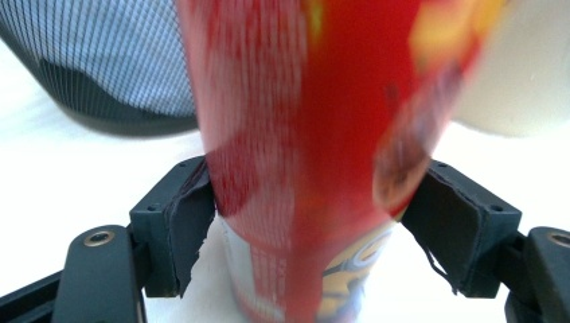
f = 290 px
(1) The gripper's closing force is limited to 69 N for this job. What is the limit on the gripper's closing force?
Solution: The closing force is limited to 69 N.
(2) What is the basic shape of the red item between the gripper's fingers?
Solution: a cylinder
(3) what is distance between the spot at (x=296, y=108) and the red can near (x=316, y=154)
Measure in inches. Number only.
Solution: 0.5
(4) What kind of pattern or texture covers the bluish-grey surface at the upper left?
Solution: It has a fine, regular mesh-like pattern of small repeated marks.
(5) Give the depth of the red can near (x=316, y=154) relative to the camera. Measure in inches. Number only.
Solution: 2.6
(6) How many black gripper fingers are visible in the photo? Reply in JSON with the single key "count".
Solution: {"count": 2}
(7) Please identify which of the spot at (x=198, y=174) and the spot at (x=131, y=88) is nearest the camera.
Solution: spot at (x=198, y=174)
